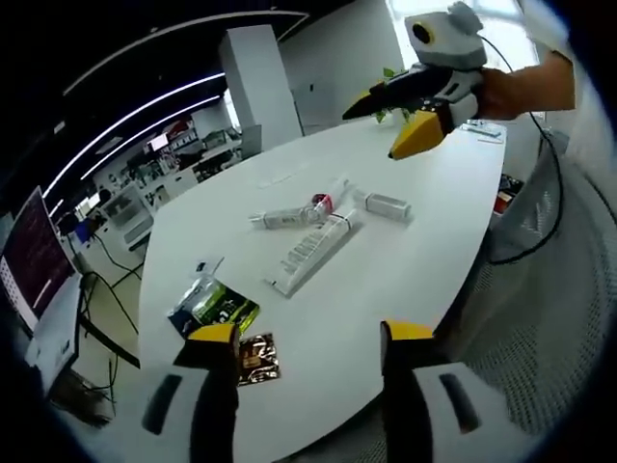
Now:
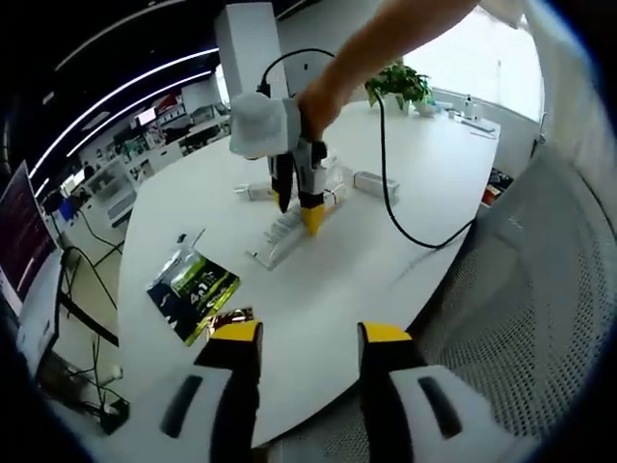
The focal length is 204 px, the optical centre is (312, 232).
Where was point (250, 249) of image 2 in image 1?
[268, 277]
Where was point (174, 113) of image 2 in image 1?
[185, 138]
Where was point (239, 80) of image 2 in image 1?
[248, 104]
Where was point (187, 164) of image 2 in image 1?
[203, 190]
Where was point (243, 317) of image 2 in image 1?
[264, 343]
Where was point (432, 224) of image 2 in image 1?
[445, 240]
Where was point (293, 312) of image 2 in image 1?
[312, 337]
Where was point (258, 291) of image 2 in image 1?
[278, 318]
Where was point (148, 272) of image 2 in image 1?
[169, 298]
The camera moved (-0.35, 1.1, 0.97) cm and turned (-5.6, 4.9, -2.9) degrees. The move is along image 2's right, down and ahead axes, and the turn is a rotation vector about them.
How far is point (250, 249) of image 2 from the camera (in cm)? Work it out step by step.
Same point in image 1: (268, 277)
Lens distortion: small
Without the rotation = (268, 277) rotated by (5.6, -4.9, 2.9) degrees = (248, 255)
Shift in y = 255 − 249 = 6 px, too small to triangulate
Estimated depth ≈ 29.3 cm
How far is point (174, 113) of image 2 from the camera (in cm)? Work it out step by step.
Same point in image 1: (185, 138)
Lens distortion: too large to triangulate
Estimated depth ≈ 357.5 cm
